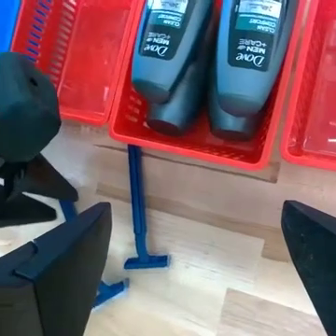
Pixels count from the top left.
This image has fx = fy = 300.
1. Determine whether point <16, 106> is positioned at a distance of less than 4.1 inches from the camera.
No.
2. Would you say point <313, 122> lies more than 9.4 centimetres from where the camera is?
Yes.
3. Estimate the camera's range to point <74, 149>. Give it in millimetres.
Roughly 301 millimetres from the viewpoint.
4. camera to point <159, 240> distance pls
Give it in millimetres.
Somewhere near 263 millimetres.
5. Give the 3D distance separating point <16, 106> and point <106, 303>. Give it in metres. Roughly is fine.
Close to 0.20 metres.
